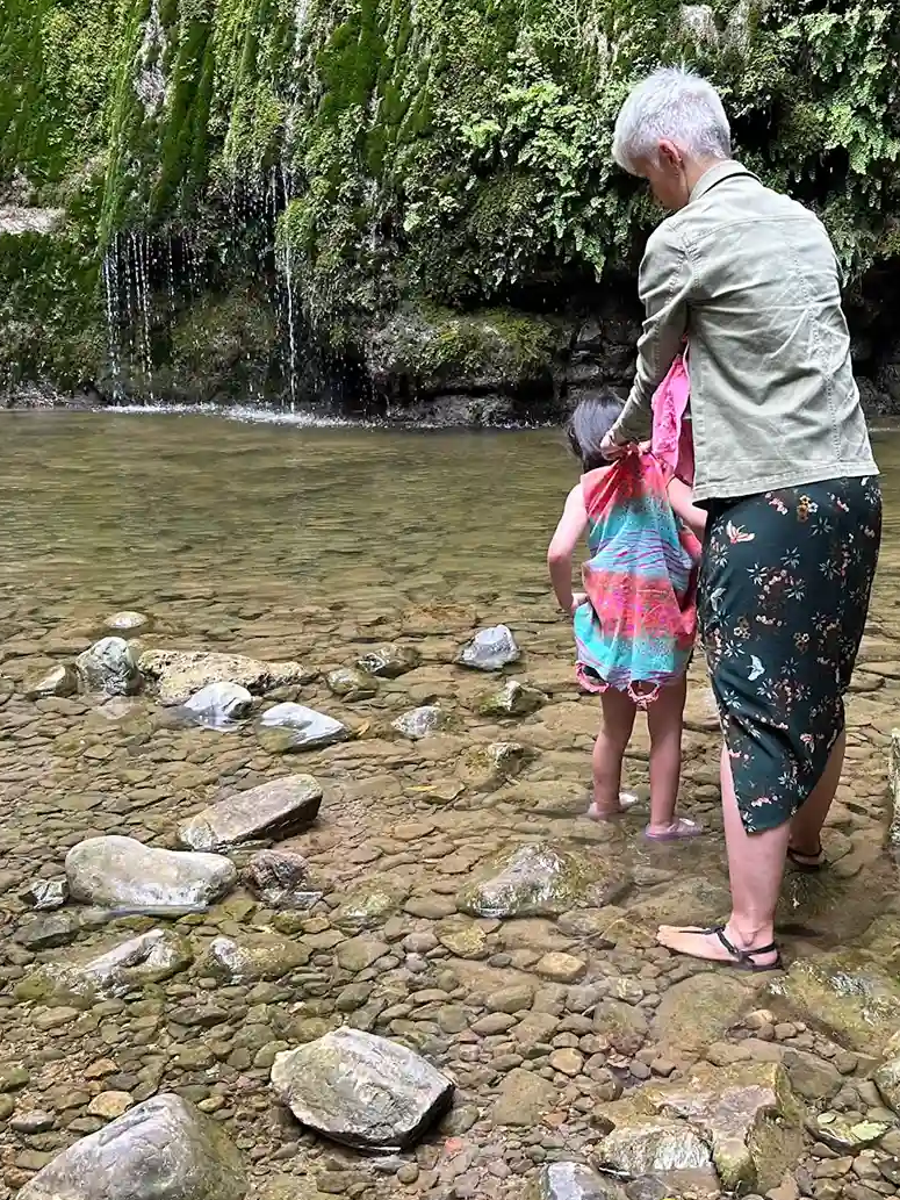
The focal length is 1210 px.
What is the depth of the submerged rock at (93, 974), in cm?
254.5
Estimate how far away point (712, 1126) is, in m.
2.05
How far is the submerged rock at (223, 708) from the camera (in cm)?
401.2
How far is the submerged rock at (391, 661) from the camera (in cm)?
450.4
